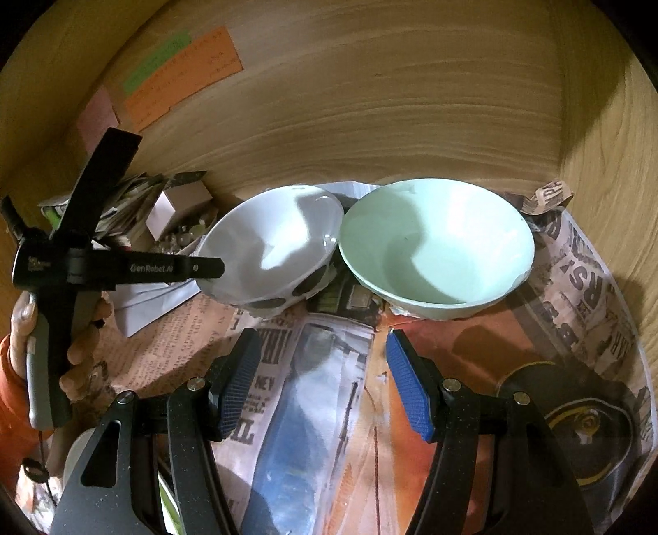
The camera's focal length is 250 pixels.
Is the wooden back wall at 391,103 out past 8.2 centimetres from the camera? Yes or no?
Yes
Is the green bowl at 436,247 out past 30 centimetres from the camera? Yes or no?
No
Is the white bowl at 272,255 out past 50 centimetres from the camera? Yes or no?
No
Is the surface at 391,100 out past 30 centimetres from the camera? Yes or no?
No
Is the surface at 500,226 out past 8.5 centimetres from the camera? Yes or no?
Yes
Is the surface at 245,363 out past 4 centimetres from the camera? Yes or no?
Yes
